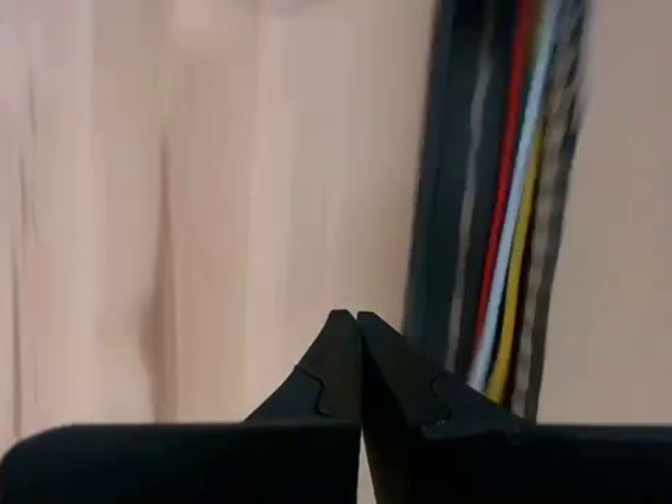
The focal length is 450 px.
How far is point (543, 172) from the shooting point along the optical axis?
0.675ft

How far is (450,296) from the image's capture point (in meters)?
0.212

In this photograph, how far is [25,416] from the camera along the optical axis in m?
0.240

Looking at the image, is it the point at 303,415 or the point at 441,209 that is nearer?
the point at 303,415

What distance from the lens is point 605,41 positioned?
20.2 centimetres

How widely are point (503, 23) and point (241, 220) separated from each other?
0.495ft

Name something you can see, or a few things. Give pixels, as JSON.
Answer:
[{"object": "cables", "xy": [513, 207]}]

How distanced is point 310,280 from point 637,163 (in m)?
0.155

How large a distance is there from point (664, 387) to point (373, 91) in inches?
7.31

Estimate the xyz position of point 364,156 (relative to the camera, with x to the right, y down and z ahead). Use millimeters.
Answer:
(13, -45, 215)

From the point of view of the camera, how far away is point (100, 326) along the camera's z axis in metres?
0.233

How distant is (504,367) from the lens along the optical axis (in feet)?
0.688

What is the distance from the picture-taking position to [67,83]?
232 millimetres

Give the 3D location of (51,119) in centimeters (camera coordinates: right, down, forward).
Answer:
(-15.1, -7.0, 23.4)

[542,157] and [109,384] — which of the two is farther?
[109,384]

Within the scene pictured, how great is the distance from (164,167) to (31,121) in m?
0.081

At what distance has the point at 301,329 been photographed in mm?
220

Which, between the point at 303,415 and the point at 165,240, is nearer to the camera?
the point at 303,415
